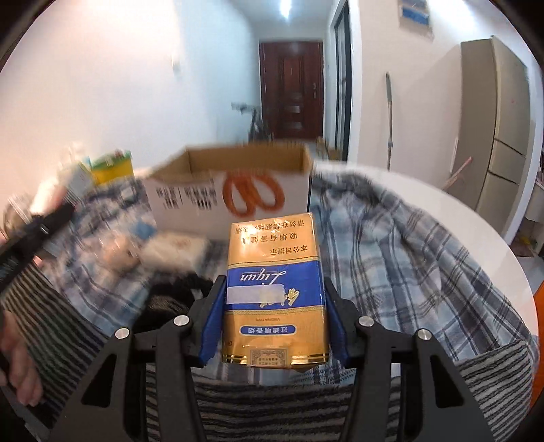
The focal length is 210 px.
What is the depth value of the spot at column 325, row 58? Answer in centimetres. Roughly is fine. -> 278 centimetres.
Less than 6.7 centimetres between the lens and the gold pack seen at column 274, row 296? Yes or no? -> No.
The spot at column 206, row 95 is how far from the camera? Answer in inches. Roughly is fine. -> 60 inches.
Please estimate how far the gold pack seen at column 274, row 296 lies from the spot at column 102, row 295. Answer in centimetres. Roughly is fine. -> 23 centimetres.
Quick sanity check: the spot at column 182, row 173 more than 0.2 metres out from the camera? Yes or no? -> Yes.
